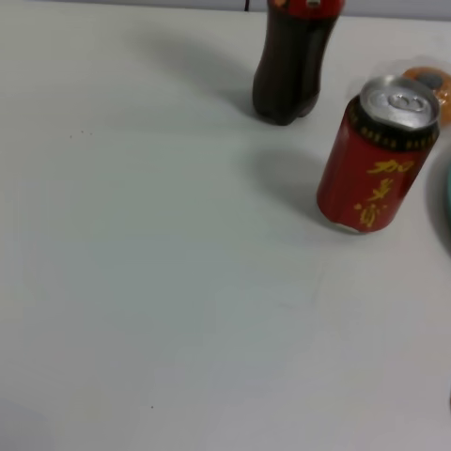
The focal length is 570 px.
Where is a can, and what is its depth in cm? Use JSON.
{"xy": [388, 133], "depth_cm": 37.8}
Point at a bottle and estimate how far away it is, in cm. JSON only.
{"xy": [286, 88], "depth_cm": 49.0}
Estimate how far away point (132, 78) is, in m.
0.560
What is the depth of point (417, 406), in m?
0.375
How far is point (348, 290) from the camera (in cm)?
42.6
